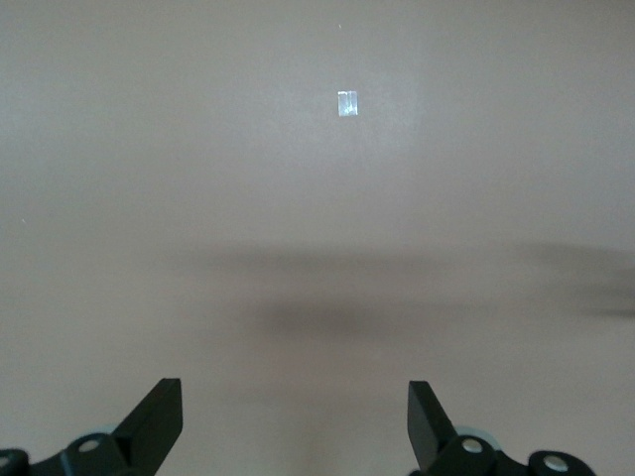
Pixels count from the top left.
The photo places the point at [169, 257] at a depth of 53.9 cm.
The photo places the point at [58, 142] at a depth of 51.2 cm.
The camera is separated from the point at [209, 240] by 53.2 cm.
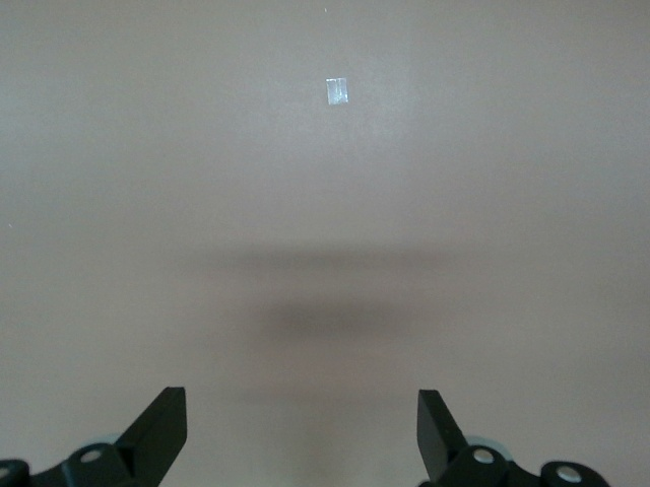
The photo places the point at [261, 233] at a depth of 52.5 cm.
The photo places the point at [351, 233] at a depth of 52.1 cm.
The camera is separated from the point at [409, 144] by 49.2 cm.
